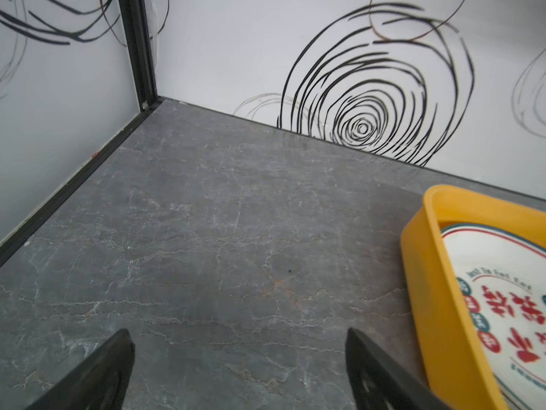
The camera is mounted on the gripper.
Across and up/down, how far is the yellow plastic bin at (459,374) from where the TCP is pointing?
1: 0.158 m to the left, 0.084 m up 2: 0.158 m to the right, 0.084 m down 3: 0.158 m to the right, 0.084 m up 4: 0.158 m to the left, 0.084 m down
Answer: 2: 0.158 m to the right, 0.084 m down
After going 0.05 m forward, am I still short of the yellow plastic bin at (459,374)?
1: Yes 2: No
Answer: 2: No
